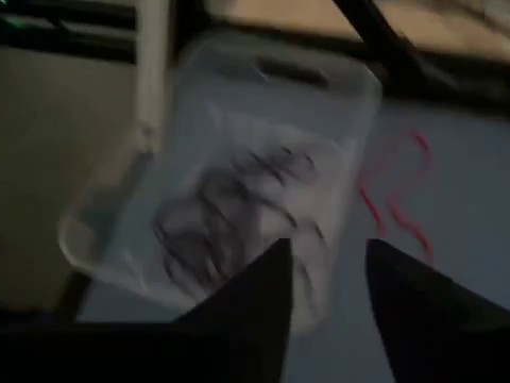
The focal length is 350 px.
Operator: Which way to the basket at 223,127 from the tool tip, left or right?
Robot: Left, judging by the image.
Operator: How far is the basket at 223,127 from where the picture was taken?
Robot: Approximately 31.4 cm.
